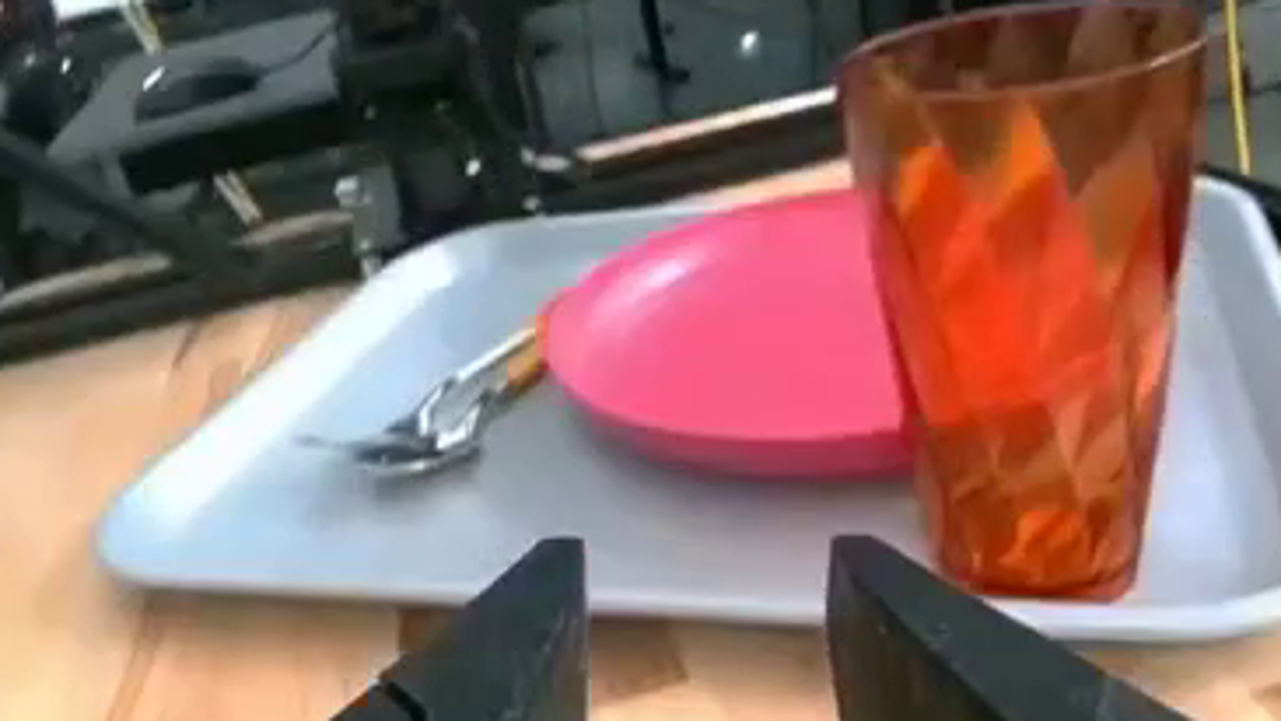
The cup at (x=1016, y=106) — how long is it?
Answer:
16.5 centimeters
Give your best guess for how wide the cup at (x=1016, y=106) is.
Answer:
7.2 centimeters
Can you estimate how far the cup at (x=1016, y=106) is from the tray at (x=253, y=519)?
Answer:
34.4 centimeters
